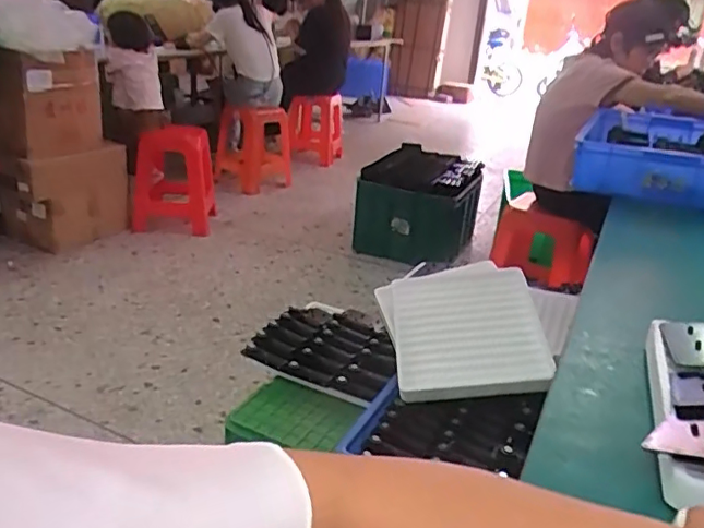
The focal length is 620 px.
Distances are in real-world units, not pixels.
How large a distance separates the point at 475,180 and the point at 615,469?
7.405ft

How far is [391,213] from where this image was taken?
8.822ft

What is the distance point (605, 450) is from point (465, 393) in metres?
0.558

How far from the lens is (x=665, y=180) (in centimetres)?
137.5

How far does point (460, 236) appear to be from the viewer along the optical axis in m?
2.823

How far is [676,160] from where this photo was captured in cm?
137.7

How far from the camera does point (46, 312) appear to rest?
2.205 metres

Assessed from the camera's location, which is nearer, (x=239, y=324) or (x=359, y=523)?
(x=359, y=523)

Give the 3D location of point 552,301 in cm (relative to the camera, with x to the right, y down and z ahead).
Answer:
(46.2, 8.7, 144.0)

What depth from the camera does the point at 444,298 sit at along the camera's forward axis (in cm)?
131.6

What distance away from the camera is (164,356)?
6.630 ft

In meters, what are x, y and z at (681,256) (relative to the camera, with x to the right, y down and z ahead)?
(0.729, -0.015, 1.387)

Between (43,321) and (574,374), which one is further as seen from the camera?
(43,321)

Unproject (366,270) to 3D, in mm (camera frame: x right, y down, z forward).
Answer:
(61, 26, 2676)

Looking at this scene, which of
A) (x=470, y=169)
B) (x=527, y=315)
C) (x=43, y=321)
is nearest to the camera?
(x=527, y=315)

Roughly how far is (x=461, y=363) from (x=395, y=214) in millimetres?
1558

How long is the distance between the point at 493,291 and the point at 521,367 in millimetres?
201

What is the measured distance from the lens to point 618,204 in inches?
53.94

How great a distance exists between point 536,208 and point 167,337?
1372 millimetres

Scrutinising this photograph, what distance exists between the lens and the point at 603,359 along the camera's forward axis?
0.766 meters

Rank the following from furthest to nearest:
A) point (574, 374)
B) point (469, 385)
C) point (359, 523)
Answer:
point (469, 385)
point (574, 374)
point (359, 523)

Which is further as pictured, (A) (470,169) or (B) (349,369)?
(A) (470,169)

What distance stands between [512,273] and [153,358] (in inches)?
49.11
